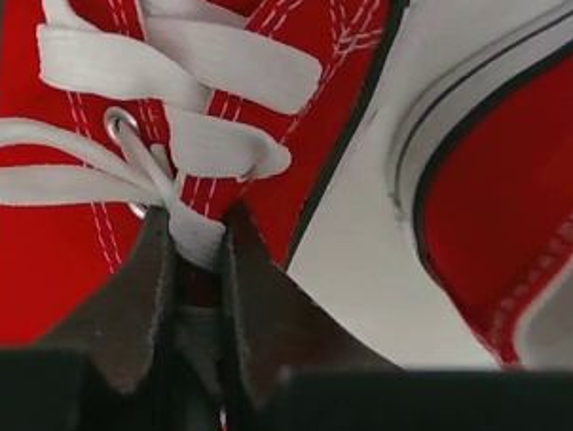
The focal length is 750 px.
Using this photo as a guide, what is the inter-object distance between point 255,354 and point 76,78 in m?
0.08

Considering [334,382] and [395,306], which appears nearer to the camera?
[334,382]

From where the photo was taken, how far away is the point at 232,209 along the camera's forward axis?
14.0 centimetres

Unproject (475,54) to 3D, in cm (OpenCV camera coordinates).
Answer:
(4.9, -4.3, 19.7)

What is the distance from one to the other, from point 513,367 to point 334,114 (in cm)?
11.9

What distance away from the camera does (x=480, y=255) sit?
0.17 meters

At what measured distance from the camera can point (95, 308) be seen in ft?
0.30

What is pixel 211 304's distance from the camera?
10.8cm

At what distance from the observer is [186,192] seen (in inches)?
5.30

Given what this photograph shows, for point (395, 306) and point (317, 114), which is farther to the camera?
point (395, 306)

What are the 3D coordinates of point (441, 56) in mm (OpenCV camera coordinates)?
(40, -42, 197)

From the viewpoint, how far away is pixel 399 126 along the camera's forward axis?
0.20 meters

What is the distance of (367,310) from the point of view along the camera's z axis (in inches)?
9.07

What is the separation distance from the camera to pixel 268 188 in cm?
14.4

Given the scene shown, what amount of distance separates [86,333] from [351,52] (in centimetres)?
8.5

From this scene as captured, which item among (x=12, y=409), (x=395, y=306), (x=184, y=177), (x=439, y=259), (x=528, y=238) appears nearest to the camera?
(x=12, y=409)

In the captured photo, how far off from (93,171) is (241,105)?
3.4cm

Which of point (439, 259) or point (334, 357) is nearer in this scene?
point (334, 357)

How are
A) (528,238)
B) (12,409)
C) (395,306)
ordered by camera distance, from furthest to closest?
(395,306) > (528,238) > (12,409)

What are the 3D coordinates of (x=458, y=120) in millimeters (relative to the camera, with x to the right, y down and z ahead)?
(43, -24, 192)

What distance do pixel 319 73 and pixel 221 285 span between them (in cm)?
5.4

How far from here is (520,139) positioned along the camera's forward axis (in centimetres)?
17.1
